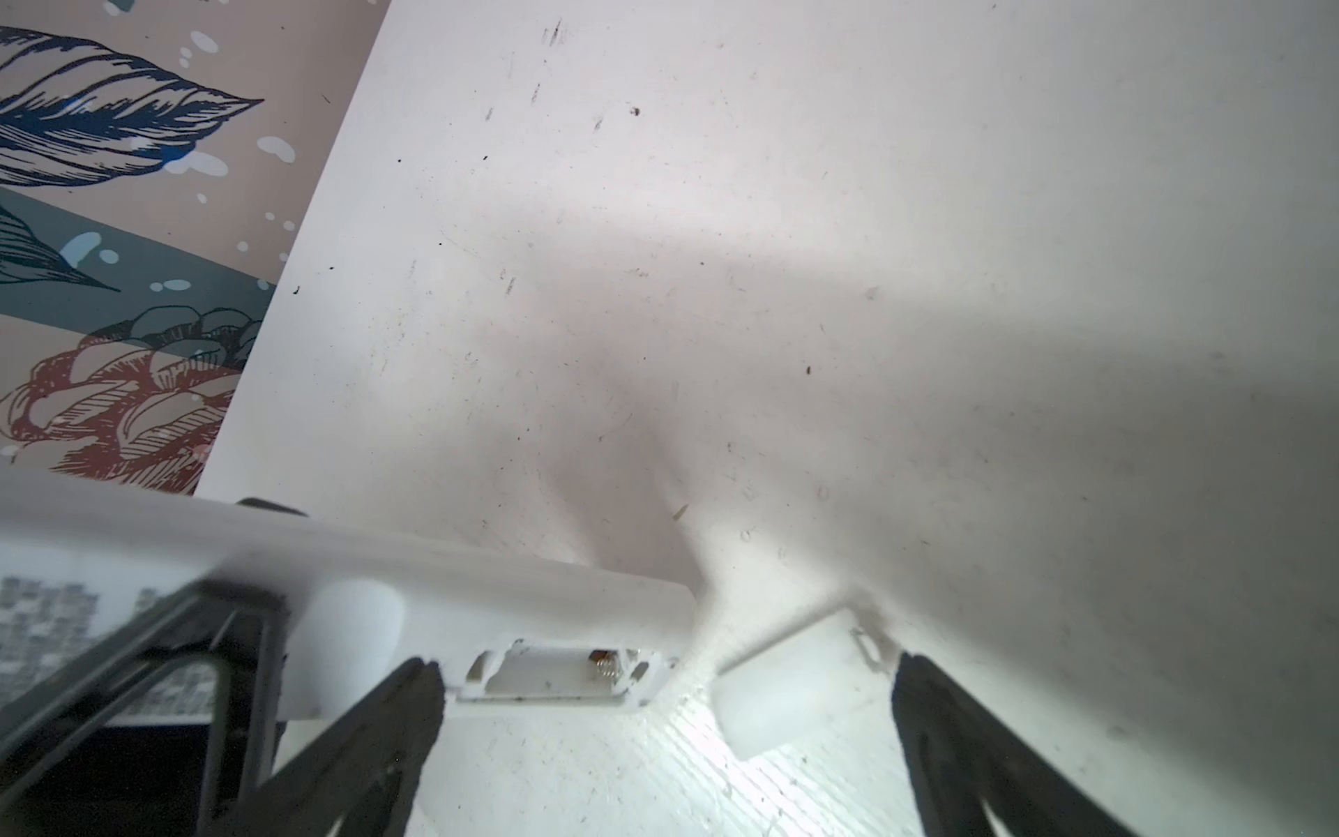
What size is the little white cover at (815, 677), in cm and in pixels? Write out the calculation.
Actual size ~ 6.3 cm
Edge pixels: (720, 731), (877, 643)
Apparent size = sqrt((877 - 720)**2 + (731 - 643)**2) = 180 px
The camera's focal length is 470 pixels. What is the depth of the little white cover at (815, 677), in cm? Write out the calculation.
Depth = focal length * actual size / apparent size = 470 * 6.3 / 180 = 16.4 cm
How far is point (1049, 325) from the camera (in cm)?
14.5
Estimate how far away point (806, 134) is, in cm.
19.6
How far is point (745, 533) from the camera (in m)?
0.177
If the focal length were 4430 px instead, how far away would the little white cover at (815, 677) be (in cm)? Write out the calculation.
Depth = focal length * actual size / apparent size = 4430 * 6.3 / 180 = 155.1 cm
